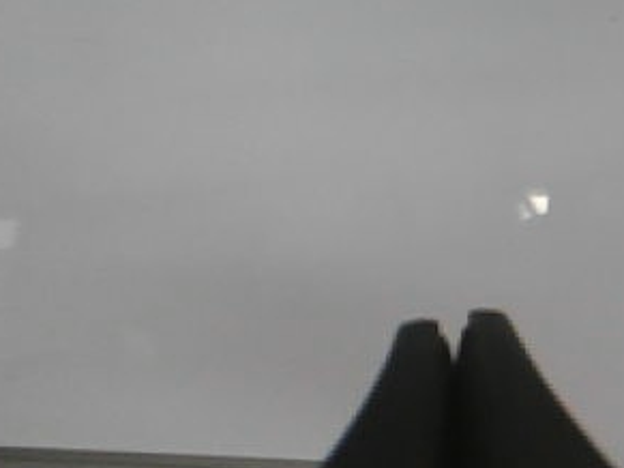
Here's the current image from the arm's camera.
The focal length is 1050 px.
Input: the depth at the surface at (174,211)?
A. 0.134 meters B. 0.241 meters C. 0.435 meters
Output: B
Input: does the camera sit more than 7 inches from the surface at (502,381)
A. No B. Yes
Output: A
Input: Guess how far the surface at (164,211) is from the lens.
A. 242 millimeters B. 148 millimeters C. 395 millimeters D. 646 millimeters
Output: A
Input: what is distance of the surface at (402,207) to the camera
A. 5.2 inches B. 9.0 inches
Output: B
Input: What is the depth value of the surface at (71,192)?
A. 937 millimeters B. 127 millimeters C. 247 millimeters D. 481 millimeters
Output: C
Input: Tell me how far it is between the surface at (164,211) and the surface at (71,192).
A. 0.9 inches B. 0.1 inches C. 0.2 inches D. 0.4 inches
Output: A
